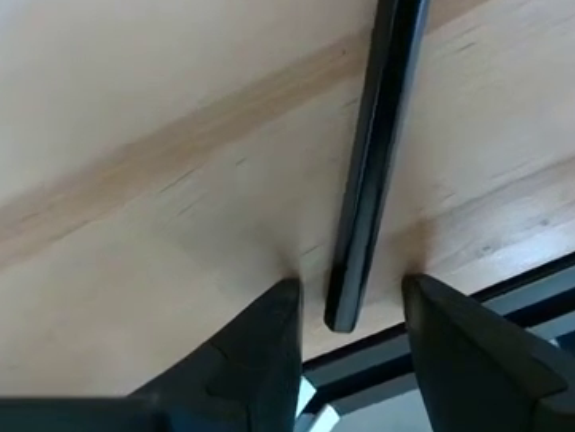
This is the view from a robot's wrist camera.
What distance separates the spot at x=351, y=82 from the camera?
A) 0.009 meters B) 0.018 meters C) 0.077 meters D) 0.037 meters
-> C) 0.077 meters
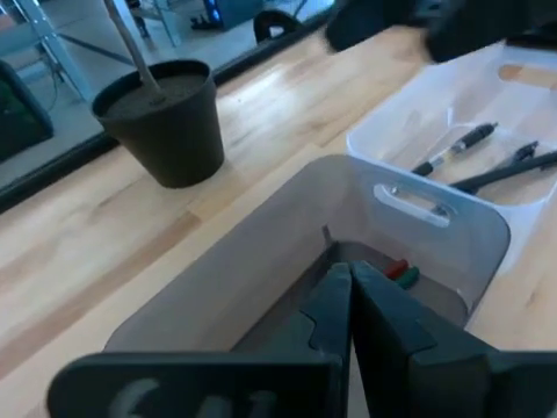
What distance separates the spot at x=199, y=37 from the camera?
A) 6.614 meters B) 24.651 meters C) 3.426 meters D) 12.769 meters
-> C) 3.426 meters
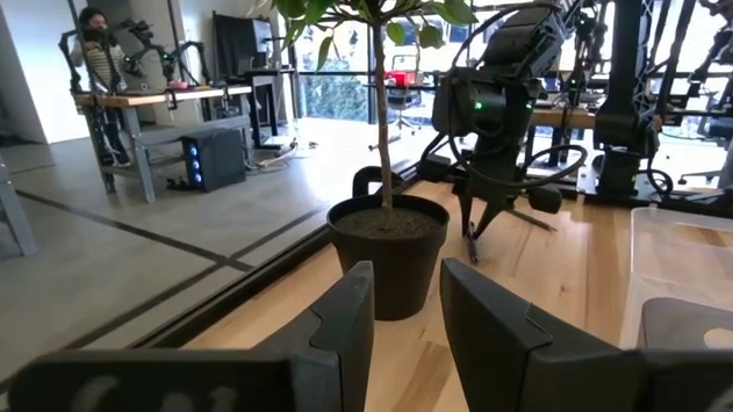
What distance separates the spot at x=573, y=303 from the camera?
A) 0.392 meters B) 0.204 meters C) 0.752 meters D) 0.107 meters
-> A) 0.392 meters
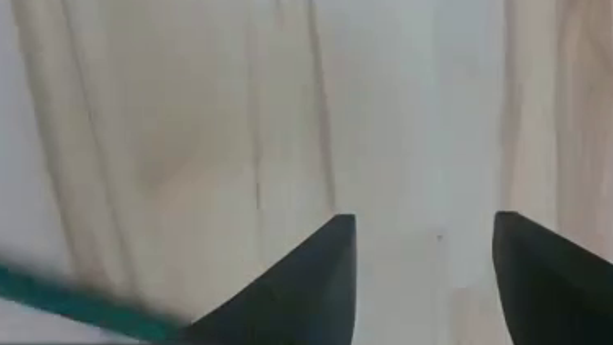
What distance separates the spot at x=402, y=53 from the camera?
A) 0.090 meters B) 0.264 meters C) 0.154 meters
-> C) 0.154 meters
